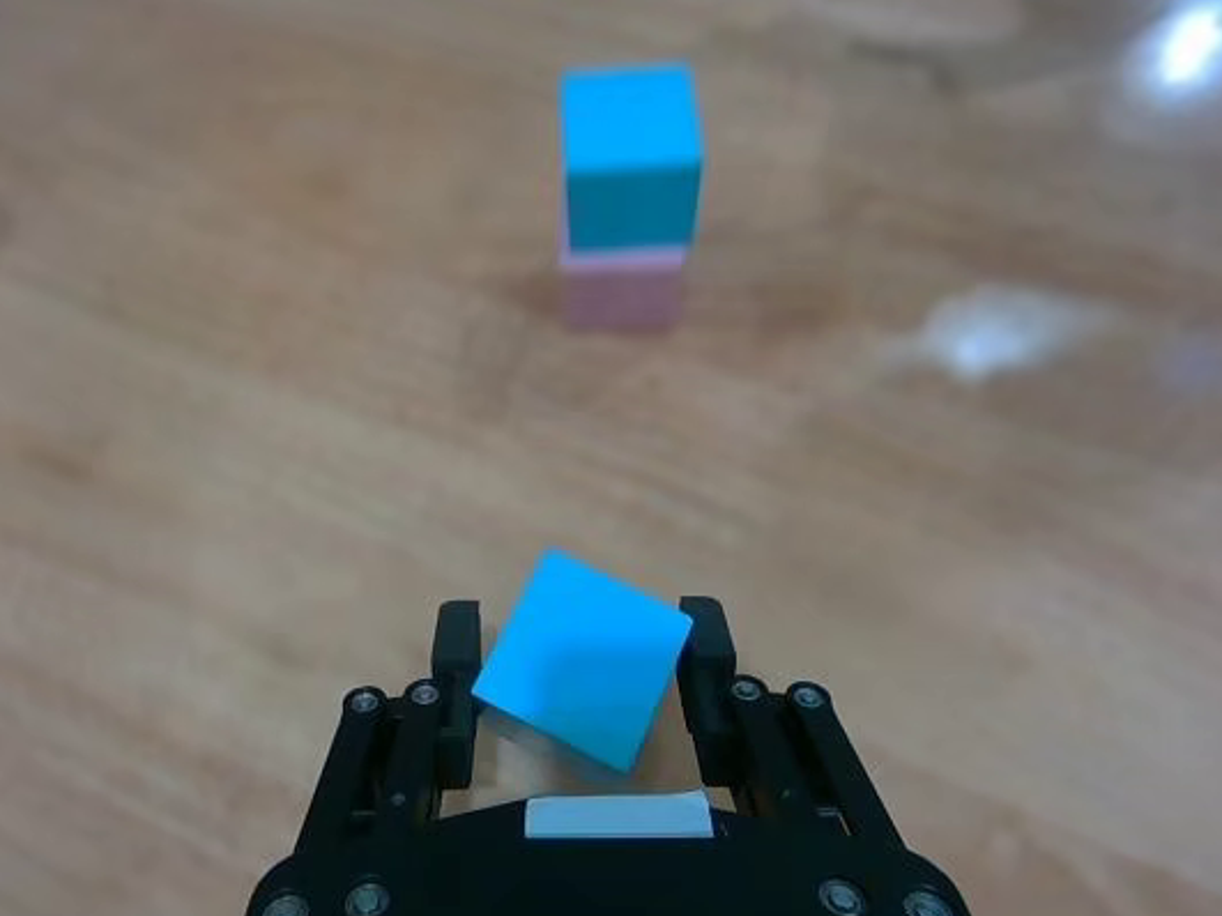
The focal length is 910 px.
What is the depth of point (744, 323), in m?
0.243
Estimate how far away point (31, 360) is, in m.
0.256
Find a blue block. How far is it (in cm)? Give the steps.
Position in the image: (583, 663)
Opposite edges: (509, 621), (661, 697)
Size in pixels = √((661 − 509)² + (697 − 621)²) = 170 px
Real size ≈ 2.8 cm
Distance = focal length × real size ÷ size in pixels = 910 × 2.8 ÷ 170 = 15.0 cm
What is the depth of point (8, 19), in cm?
33.1
